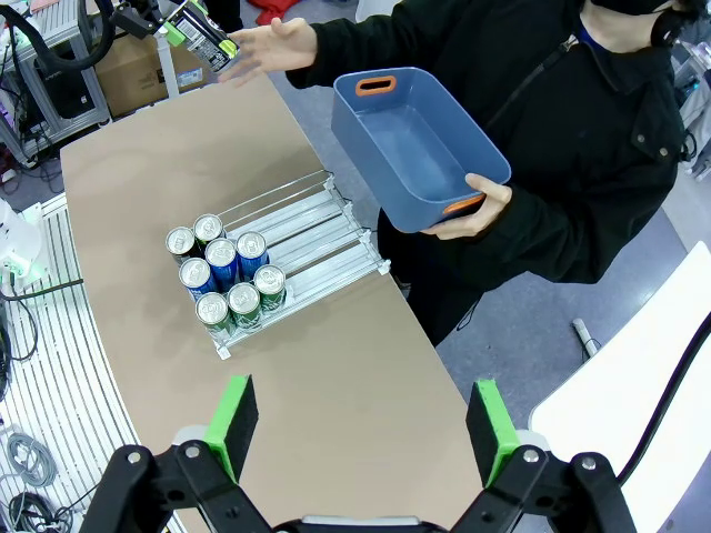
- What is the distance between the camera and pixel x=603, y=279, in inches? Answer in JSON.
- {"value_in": 81.5}
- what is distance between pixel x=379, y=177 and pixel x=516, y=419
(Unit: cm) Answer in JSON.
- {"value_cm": 156.8}
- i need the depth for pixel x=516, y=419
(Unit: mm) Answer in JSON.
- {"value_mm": 1708}
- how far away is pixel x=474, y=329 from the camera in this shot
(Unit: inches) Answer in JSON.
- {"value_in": 72.0}
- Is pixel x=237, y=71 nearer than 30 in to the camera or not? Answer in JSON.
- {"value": true}
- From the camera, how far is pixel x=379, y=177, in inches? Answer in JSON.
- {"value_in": 23.3}
